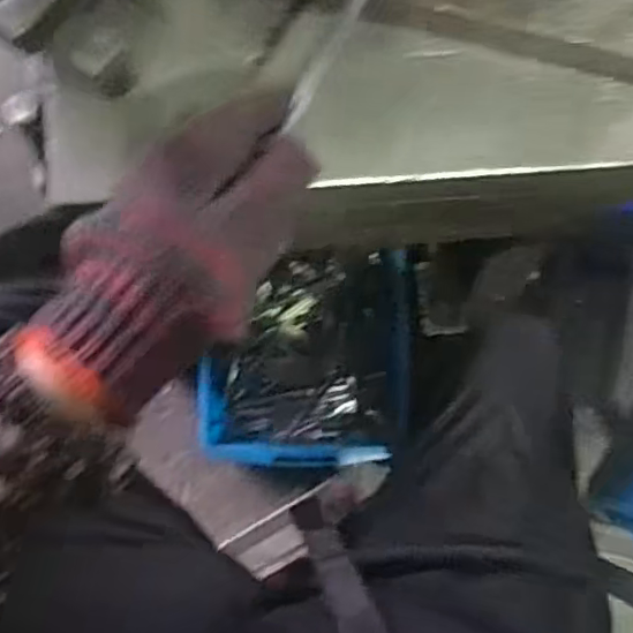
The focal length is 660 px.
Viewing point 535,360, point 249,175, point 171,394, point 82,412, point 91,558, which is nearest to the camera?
point 82,412

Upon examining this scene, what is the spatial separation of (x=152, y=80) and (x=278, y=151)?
148 millimetres

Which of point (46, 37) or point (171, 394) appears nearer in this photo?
point (46, 37)

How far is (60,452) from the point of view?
238mm

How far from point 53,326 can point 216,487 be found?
96.2 cm

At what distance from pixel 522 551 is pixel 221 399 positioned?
2.238 feet

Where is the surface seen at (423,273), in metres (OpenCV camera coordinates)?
(0.162, -0.065, 1.025)

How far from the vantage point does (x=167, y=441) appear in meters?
1.152

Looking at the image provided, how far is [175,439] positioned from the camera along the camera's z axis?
1163 millimetres

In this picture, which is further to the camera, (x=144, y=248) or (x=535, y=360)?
(x=535, y=360)

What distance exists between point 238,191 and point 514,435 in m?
0.368

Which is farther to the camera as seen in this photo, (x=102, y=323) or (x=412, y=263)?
(x=412, y=263)

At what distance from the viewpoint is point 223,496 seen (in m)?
1.140

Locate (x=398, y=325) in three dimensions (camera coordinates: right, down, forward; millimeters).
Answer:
(125, 15, 1041)

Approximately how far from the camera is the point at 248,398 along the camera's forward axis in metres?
1.096

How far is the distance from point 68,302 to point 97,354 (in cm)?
2.6

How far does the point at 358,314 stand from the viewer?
113.7cm

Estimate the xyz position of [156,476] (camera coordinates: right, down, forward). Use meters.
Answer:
(-0.275, 0.273, 1.124)

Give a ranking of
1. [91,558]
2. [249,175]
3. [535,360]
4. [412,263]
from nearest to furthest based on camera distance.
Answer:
[249,175] → [91,558] → [535,360] → [412,263]

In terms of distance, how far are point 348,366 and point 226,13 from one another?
0.749 meters

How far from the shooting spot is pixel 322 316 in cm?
111.6

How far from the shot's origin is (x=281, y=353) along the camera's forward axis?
1.102 metres

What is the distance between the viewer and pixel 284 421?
1075mm
